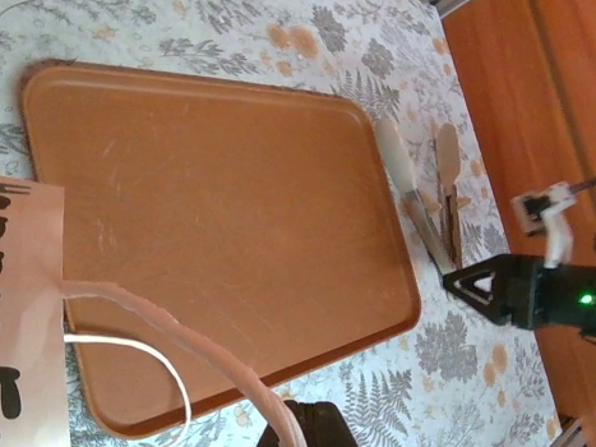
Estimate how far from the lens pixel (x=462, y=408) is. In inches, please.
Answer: 23.1
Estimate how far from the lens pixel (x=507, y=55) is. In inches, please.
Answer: 32.1
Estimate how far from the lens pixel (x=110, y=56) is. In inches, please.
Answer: 15.9
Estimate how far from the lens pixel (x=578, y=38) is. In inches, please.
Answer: 29.2
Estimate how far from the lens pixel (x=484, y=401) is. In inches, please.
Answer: 24.5
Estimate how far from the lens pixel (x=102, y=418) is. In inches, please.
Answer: 12.6
